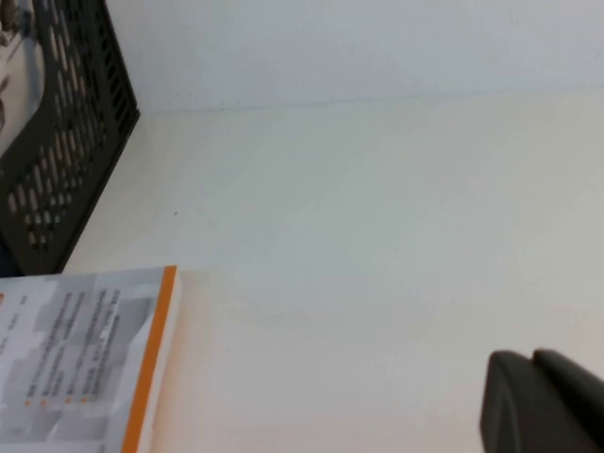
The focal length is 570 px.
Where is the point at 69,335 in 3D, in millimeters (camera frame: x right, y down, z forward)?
(-139, 58, 348)

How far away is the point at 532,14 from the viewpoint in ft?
1.69

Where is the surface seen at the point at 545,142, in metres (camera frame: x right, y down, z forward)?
(0.213, -0.084, 0.501)

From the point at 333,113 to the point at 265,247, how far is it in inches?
7.75

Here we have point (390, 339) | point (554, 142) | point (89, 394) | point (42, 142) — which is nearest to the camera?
point (89, 394)

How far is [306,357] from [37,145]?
0.795ft

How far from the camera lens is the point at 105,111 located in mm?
520

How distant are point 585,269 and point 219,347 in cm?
25.1

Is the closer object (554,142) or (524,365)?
(524,365)

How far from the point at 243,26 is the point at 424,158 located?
20.7 cm

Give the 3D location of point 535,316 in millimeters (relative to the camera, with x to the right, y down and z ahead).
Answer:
(149, 49, 365)

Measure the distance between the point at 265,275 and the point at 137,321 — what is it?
0.10 m

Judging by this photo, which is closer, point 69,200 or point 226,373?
point 226,373

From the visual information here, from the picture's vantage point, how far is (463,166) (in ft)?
1.59

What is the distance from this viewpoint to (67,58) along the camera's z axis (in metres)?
0.46

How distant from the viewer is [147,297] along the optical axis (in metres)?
0.36

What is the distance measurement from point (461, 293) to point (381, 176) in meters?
0.14

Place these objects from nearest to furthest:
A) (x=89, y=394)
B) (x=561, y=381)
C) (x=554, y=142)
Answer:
(x=561, y=381)
(x=89, y=394)
(x=554, y=142)

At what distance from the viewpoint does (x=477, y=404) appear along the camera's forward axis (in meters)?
0.32

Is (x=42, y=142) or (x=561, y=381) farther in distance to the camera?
(x=42, y=142)

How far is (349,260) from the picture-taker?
414mm

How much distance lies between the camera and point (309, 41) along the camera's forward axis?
1.771 feet

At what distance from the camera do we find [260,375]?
1.140 ft
